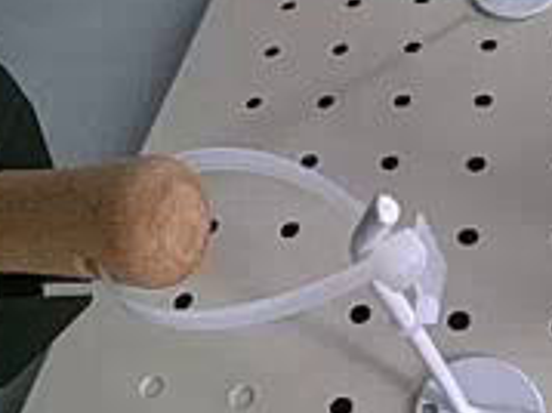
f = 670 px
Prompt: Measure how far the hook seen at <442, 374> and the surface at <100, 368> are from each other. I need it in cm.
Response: 11cm

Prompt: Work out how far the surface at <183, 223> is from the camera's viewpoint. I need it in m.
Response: 0.09m

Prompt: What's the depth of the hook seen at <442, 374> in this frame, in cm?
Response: 14cm

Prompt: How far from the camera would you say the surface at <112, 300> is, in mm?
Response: 223mm

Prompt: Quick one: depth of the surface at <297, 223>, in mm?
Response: 221mm

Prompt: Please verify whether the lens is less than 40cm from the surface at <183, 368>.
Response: yes

